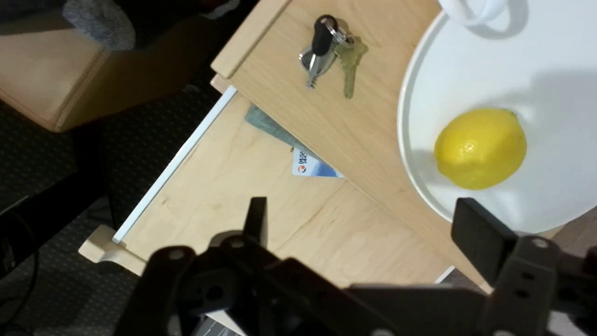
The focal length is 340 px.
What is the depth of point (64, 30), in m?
0.315
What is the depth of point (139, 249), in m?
0.378
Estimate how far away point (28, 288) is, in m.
1.116
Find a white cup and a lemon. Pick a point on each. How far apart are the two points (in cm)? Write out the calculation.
White cup: pixel (477, 17), depth ≈ 29.4 cm
Lemon: pixel (479, 152), depth ≈ 28.8 cm
Offset across the image ≈ 11.6 cm
Depth offset = 29.4 - 28.8 = 0.6 cm
Straight-line distance = √(offset across the image² + depth offset²) = √(11.6² + 0.6²) = 11.6 cm
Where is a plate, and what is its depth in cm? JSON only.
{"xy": [515, 64], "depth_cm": 31.4}
